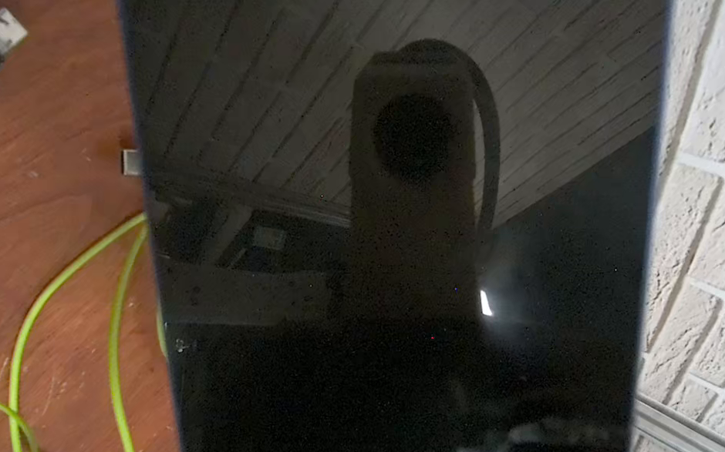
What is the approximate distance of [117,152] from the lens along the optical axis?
0.19 metres

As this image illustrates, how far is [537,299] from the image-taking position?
0.207ft

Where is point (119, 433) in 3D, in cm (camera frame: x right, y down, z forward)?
(-10.2, 8.3, 22.5)

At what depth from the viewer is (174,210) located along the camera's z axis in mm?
68

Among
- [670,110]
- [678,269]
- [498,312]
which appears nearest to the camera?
[498,312]

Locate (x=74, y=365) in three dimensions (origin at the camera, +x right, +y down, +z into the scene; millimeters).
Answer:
(-105, 49, 199)

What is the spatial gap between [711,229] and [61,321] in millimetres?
512

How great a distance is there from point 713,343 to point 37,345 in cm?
62.9

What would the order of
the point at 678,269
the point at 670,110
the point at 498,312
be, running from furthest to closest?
the point at 678,269 > the point at 670,110 > the point at 498,312

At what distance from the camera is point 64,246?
0.18 metres

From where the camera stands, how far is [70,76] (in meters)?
0.17

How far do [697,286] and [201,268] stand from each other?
0.58 m

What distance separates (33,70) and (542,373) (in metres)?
0.16

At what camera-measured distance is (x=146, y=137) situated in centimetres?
6.7

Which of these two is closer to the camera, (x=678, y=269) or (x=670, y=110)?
(x=670, y=110)

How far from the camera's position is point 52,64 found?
16.4cm

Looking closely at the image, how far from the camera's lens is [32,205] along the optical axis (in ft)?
0.56

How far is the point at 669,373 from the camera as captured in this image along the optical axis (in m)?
0.63

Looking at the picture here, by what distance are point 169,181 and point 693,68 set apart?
0.44 m

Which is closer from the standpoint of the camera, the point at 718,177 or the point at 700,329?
the point at 718,177

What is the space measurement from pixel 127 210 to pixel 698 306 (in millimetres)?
566

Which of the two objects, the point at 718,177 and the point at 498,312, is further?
the point at 718,177

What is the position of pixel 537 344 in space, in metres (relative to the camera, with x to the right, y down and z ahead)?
(0.023, 0.014, 0.064)
